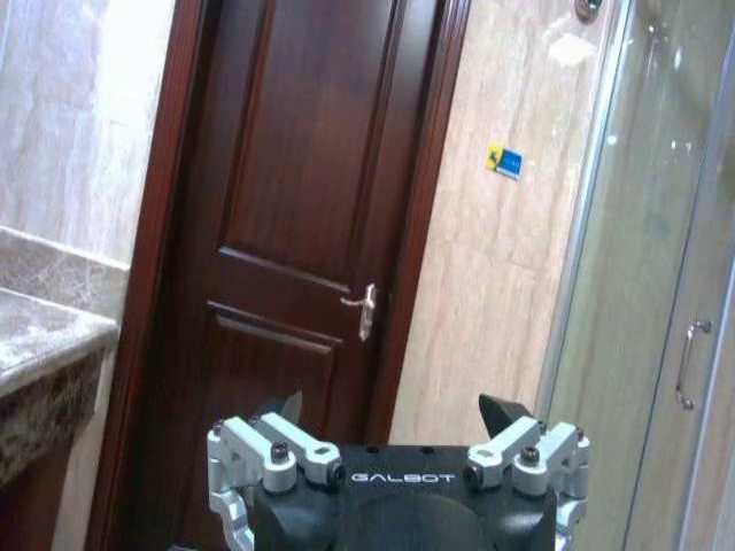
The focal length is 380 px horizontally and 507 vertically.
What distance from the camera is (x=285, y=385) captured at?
124.1 cm

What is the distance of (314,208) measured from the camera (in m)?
1.24

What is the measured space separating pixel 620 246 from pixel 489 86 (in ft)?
1.84

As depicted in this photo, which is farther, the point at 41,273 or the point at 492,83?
the point at 492,83

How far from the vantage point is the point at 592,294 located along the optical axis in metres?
1.22

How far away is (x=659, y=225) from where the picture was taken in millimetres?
1019

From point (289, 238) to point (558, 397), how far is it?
990mm

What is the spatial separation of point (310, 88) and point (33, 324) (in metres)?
0.89

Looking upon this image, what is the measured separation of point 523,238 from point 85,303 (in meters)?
1.35

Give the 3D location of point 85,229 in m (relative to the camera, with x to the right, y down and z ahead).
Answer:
(-0.806, -0.109, 1.034)

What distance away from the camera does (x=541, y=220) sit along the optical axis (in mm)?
1296

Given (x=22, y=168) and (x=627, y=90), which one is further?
(x=627, y=90)

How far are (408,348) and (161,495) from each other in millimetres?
870

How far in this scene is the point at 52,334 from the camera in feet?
2.87

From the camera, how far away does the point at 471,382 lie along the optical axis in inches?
49.91

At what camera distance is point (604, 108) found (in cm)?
128.2

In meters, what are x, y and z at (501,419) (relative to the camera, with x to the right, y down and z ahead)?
(0.063, 0.051, 0.183)

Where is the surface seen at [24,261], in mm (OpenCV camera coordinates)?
(-941, -40, 996)

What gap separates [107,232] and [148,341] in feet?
0.84

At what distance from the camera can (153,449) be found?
46.26 inches

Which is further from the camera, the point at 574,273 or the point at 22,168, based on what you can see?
the point at 574,273
